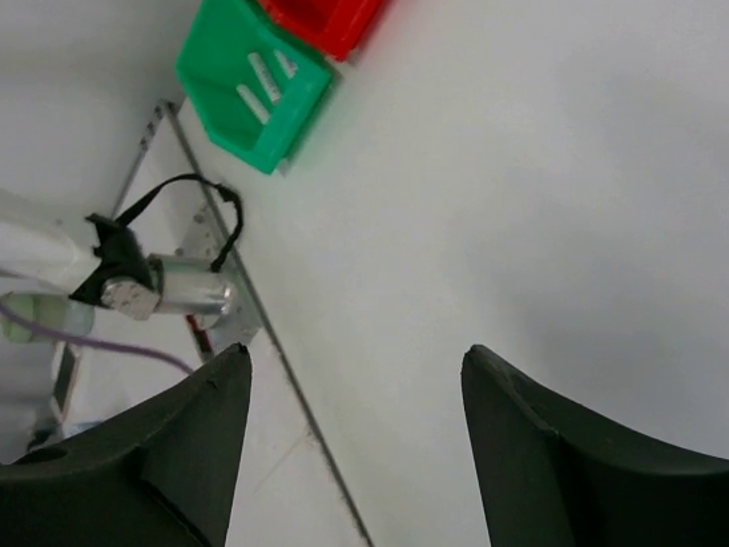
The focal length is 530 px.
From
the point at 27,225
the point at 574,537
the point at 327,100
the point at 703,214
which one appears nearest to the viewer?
the point at 574,537

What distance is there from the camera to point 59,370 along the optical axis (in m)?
1.000

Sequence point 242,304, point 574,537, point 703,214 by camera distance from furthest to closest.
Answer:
point 242,304, point 703,214, point 574,537

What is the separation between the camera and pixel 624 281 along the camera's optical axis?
1.002 ft

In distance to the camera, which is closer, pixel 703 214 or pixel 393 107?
pixel 703 214

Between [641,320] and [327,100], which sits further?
[327,100]

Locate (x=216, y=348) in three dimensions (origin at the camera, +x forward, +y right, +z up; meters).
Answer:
(0.604, -0.171, -0.086)

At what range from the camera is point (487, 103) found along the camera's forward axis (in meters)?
0.383

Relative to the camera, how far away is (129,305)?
52.1 cm

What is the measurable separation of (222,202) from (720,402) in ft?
1.762

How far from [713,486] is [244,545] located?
1.928ft

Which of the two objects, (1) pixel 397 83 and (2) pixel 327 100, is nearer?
(1) pixel 397 83

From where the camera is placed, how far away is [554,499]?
8.1 cm

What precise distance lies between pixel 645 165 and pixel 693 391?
0.129 meters

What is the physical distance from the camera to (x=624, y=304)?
0.304 meters

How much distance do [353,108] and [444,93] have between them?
4.17 inches

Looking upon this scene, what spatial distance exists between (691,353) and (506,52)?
23.6cm

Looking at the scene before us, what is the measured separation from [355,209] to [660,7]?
0.266 metres

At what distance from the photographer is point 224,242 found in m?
0.628

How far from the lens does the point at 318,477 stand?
0.472m

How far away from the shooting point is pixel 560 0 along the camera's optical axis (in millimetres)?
348

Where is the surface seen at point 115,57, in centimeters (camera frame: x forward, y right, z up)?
(73.3, -35.1, 30.3)

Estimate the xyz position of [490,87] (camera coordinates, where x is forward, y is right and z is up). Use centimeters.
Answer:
(38.2, 9.2, 13.6)
